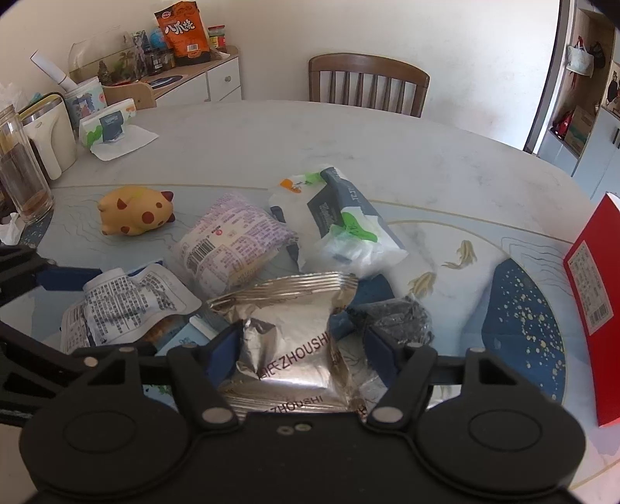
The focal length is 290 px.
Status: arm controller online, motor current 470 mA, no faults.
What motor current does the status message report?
The reported motor current is 470 mA.
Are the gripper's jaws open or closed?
They are open.
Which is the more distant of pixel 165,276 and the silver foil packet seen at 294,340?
pixel 165,276
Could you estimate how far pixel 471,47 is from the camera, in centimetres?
71.4 centimeters
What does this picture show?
A black gripper reaches over a table scattered with crumpled wrappers and packets, with a small yellow animal-shaped toy, a red box and a wooden chair also in view.
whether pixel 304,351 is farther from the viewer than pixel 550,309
no
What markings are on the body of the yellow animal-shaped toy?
It has reddish-brown spots.
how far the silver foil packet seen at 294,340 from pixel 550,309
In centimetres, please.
25.2 centimeters
